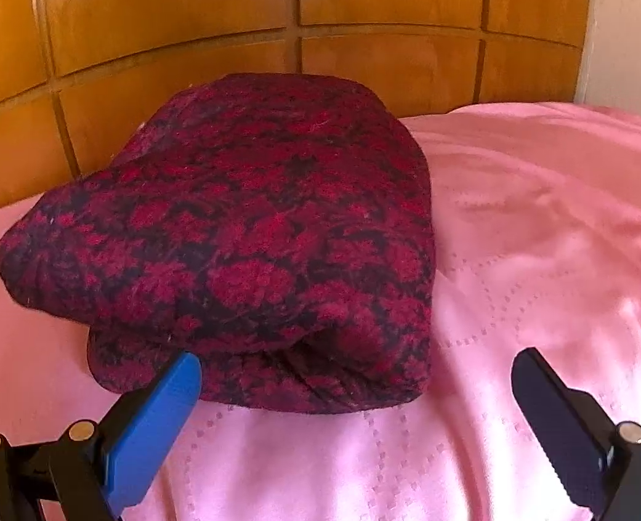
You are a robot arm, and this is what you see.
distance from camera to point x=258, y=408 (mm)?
179
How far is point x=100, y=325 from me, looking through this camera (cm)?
14.0
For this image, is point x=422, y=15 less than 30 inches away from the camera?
yes
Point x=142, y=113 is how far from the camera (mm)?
516
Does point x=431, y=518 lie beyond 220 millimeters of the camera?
no
